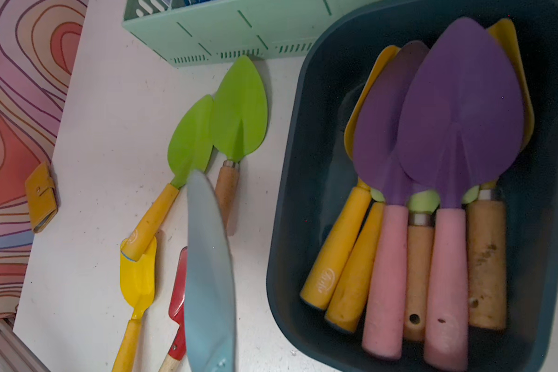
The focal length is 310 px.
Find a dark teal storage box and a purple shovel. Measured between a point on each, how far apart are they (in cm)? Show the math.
Dark teal storage box: pixel (506, 356), depth ≈ 18.5 cm
Purple shovel: pixel (376, 160), depth ≈ 24.7 cm
Offset across the image ≈ 13.0 cm
Depth offset = 24.7 − 18.5 = 6.2 cm
Straight-line distance = √(offset across the image² + depth offset²) = √(13.0² + 6.2²) = 14.4 cm
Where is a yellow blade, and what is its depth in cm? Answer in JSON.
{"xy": [137, 273], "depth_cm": 40.8}
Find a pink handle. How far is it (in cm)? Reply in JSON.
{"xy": [447, 286], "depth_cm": 21.1}
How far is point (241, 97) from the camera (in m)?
0.36
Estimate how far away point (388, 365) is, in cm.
21.5
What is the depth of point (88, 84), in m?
0.56
